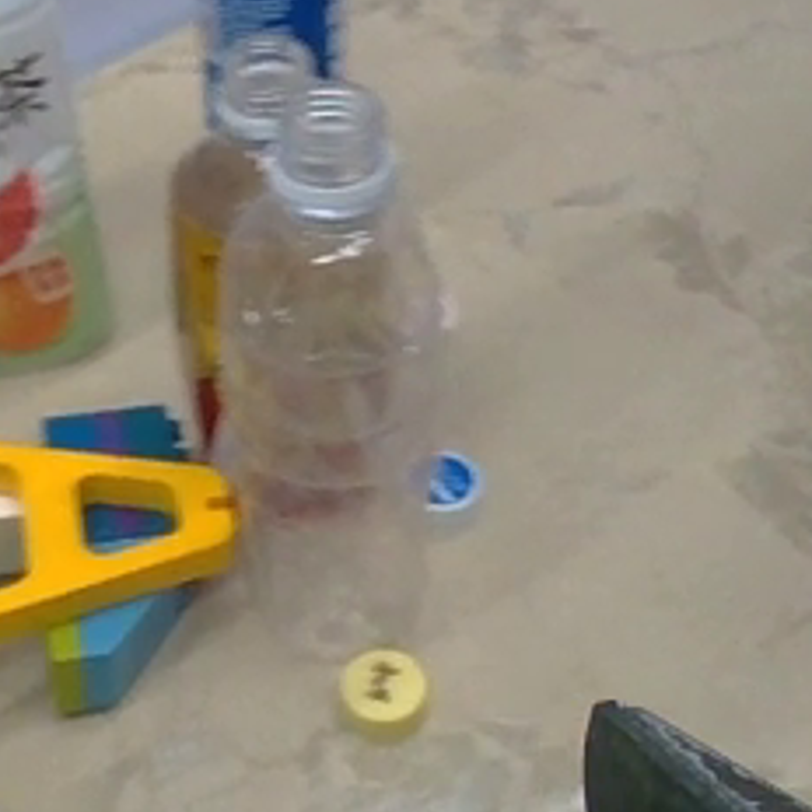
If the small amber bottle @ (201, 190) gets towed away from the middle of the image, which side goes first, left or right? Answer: Left.
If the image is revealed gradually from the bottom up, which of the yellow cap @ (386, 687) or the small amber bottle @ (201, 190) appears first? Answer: The yellow cap.
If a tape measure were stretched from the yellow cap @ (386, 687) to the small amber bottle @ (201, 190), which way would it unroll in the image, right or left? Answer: Left.
